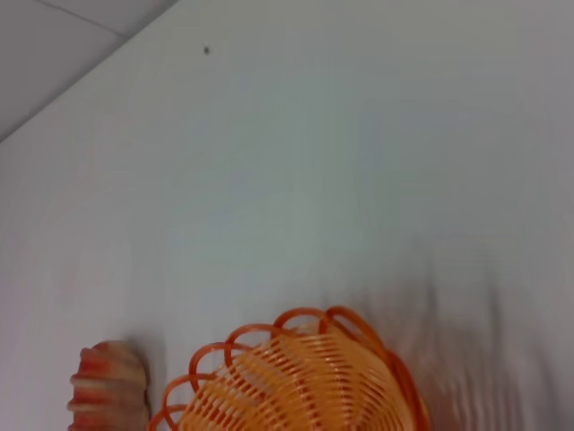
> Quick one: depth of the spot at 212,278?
Roughly 33.9 centimeters
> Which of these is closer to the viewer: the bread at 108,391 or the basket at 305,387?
The basket
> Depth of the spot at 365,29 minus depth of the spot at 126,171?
Roughly -15.6 centimeters
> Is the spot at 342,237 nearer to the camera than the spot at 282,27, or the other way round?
The spot at 342,237
